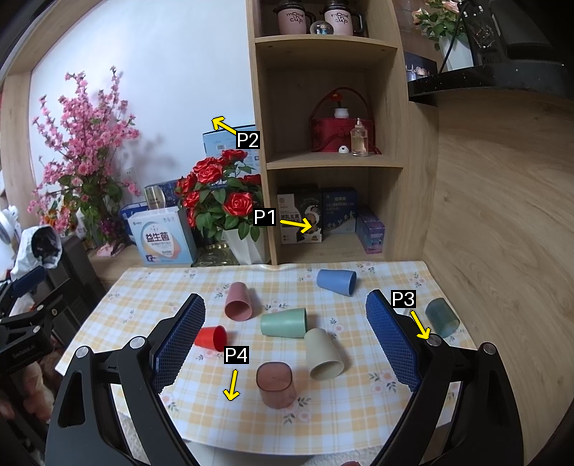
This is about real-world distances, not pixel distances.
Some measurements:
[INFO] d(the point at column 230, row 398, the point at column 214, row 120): 102cm
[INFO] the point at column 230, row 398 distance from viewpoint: 36cm
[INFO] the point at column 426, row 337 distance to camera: 7cm
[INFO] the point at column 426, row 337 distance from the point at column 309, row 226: 85cm
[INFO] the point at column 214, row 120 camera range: 87cm
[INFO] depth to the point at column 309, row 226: 91cm
